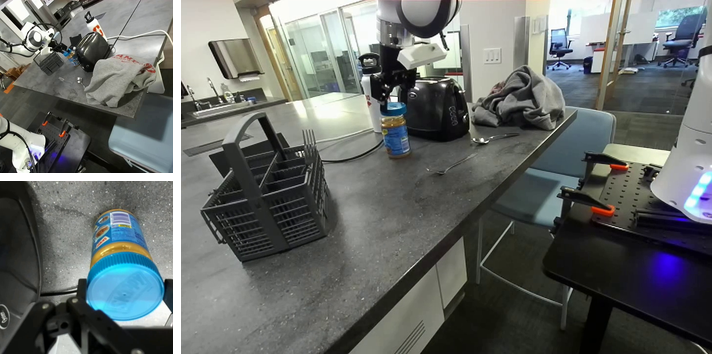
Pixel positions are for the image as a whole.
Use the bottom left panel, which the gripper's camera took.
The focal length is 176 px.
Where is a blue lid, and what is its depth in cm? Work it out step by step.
Location: (125, 293)
Edges: (124, 320), (127, 252)
Apparent span = sqrt((127 - 124)**2 + (320 - 252)**2) = 68 px
True span ~ 6.7 cm
Depth = focal length * true span / apparent span = 176 * 6.7 / 68 = 17.3 cm
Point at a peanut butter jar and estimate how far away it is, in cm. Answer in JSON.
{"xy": [121, 234], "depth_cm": 20.0}
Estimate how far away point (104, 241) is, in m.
0.198
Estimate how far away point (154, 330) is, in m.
0.094
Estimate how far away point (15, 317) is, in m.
0.236
